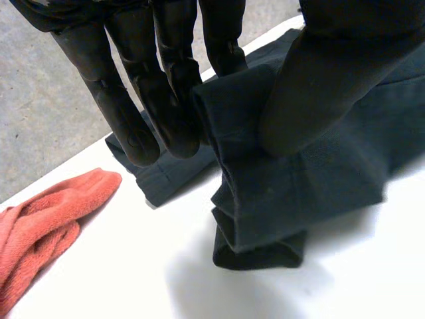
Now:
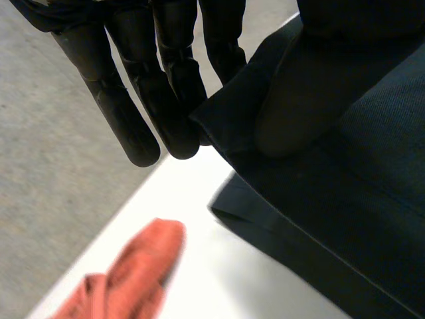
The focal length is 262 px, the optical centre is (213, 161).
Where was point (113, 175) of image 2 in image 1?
[71, 121]
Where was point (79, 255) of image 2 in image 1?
[14, 193]
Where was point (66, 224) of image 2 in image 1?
[7, 158]
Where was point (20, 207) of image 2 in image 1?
out of view
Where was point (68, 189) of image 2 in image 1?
[17, 122]
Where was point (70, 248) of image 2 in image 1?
[5, 184]
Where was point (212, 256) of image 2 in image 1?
[136, 207]
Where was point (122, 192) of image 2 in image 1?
[76, 141]
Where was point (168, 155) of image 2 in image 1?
hidden
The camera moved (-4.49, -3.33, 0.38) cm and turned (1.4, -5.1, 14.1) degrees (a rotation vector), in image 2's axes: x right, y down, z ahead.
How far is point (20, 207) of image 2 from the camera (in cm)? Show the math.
In image 1: out of view, so can't triangulate
Depth by eye ≈ 53.2 cm
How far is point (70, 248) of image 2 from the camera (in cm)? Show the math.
In image 1: (5, 184)
Lens distortion: small
Without the rotation = (5, 184) rotated by (-1.4, 5.1, -14.1) degrees = (51, 233)
Parallax in x = 51 − 70 = -19 px
Pixels from centre = 51 − 213 = -162 px
Depth = (focal length × move right − pixels from centre × move ahead) ÷ parallax = (262 × (-4.49) − (-162) × 0.38) ÷ (-19) = (-1176.38 − (-61.56)) ÷ (-19) = -1114.82 ÷ (-19) = 58.7 cm
